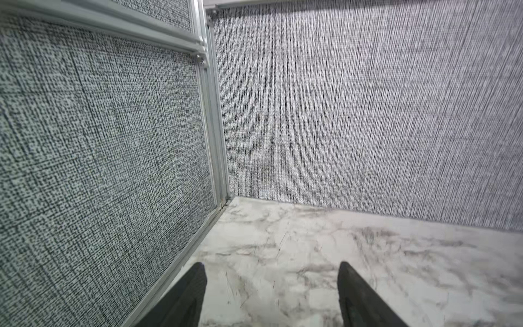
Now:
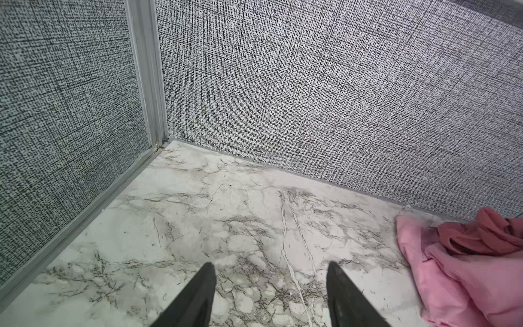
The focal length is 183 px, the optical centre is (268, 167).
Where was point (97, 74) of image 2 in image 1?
[181, 149]
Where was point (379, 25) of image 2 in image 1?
[422, 42]
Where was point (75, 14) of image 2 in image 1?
[170, 109]
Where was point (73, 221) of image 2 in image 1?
[158, 281]
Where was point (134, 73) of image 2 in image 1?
[204, 145]
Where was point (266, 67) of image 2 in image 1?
[313, 112]
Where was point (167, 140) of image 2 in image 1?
[230, 198]
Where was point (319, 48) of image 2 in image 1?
[362, 81]
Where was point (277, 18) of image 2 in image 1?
[316, 69]
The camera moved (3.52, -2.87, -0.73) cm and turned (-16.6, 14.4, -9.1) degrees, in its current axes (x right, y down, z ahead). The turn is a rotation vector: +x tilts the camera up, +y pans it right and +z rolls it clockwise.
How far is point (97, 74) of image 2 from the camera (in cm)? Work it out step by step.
Same point in image 1: (181, 149)
Lens distortion: small, but non-square pixels can throw off triangulation
Depth by eye ~ 34.2 cm
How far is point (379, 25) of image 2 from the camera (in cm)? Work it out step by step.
Same point in image 1: (422, 42)
Lens distortion: small, but non-square pixels can throw off triangulation
Depth by eye ~ 37.5 cm
